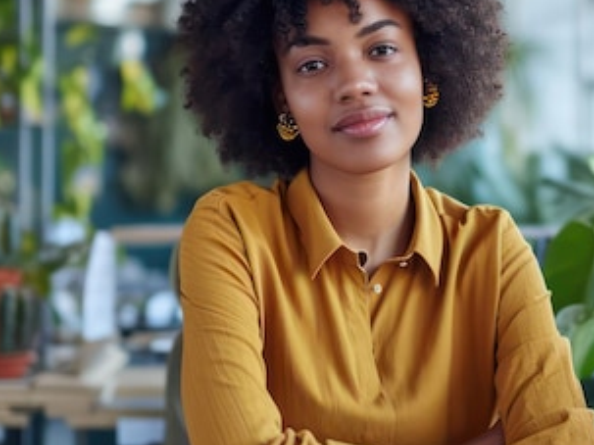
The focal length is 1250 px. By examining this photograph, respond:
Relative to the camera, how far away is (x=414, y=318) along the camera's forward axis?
5.43 ft

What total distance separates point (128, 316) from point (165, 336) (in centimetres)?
70

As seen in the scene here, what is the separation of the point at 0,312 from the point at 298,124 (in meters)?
1.31

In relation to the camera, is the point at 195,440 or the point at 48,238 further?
the point at 48,238

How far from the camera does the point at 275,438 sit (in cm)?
146

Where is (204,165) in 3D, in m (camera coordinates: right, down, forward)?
(-0.65, -0.41, 8.94)

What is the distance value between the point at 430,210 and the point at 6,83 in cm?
174

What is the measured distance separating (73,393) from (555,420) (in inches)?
55.6

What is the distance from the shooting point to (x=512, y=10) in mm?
8707

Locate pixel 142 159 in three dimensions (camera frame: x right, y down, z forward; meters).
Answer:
(-1.13, -0.46, 9.26)

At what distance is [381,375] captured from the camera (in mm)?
1628

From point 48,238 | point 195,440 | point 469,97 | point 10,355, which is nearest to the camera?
point 195,440

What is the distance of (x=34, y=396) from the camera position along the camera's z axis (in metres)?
2.69

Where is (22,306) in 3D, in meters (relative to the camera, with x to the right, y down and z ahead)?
(-0.59, 0.18, 2.76)

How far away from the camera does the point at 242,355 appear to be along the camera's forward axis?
1.53 m

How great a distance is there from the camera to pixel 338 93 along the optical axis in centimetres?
160

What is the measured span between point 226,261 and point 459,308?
1.05ft

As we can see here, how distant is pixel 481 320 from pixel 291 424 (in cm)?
29

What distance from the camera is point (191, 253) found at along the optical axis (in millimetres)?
1642

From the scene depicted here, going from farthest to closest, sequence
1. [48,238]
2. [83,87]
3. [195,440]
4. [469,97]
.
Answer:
1. [83,87]
2. [48,238]
3. [469,97]
4. [195,440]

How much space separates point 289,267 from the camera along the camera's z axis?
1660 mm

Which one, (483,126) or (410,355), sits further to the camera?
(483,126)

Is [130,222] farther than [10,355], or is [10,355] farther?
[130,222]
